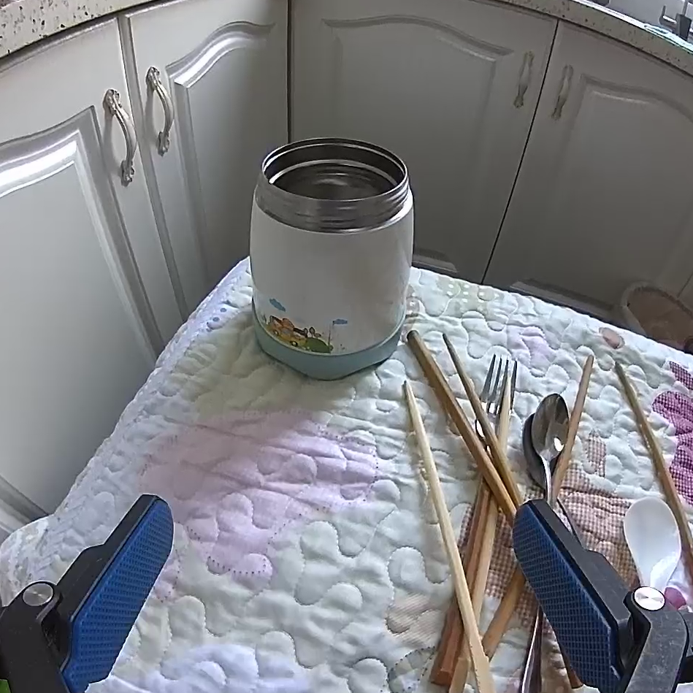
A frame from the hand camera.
Operator: Width across the white insulated jar, please. Report lengths in centimeters. No need to be exact. Spell it out.
Robot: Nine centimetres.
Operator: Please report the distance between the lens and the white insulated jar. Report lengths in centimeters. No need to be exact. Spell it out.
Robot: Twenty-one centimetres.
Operator: I need the actual distance from the metal spoon at (544, 438) to the pale chopstick at (479, 659), not the on-screen one. Report lengths in centimeters. No need to be exact. Spell it out.
Robot: Fourteen centimetres.
